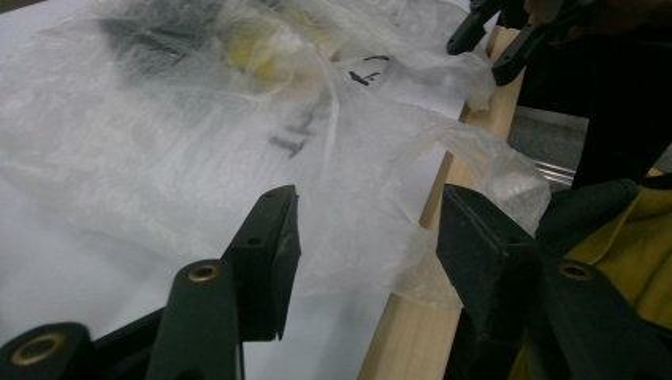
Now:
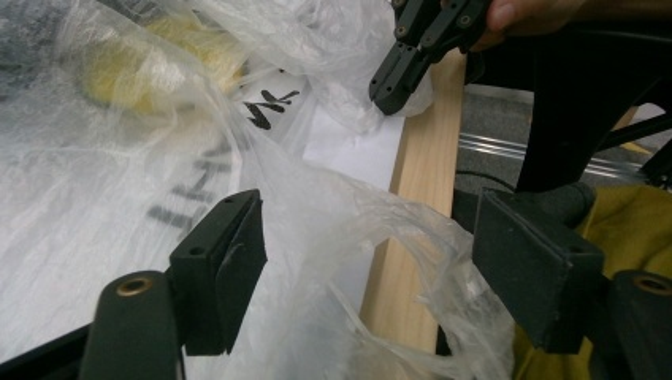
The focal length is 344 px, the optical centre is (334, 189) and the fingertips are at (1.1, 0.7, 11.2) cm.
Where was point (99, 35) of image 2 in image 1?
[246, 14]
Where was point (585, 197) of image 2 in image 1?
[628, 191]
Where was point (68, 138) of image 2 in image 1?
[219, 85]
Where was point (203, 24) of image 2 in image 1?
[310, 21]
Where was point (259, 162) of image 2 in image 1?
[353, 104]
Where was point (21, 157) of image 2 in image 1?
[194, 93]
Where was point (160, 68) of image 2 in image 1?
[286, 36]
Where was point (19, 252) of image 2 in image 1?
[193, 151]
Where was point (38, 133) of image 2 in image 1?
[202, 80]
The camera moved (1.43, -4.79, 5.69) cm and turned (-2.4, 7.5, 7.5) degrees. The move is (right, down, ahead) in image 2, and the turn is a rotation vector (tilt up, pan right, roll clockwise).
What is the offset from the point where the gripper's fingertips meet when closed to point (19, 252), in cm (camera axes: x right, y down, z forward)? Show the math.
Same point in image 1: (193, 151)
Lens distortion: small
With the camera's turn undone = (193, 151) rotated by (2.4, -7.5, -7.5) degrees = (131, 157)
Shift in x = 131 − 19 = 112 px
Pixels from centre = 131 − 334 = -203 px
Depth = (focal length × move right − pixels from centre × move ahead) / shift = (344 × 1.43 − (-203) × 5.69) / 112 = (491.92 − (-1155.07)) / 112 = 1646.99 / 112 = 14.7 cm
Right of the camera = (x − centre x) × depth / focal length = (19 − 334) × 14.7 / 344 = -13.5 cm
Down from the camera = (y − centre y) × depth / focal length = (252 − 189) × 14.7 / 344 = 2.7 cm
From the fingertips = (right, down, depth) − fingertips = (-13.5, 2.7, 14.7) − (1.1, 0.7, 11.2) = (-14.6, 2.0, 3.5) cm
Between the fingers? no
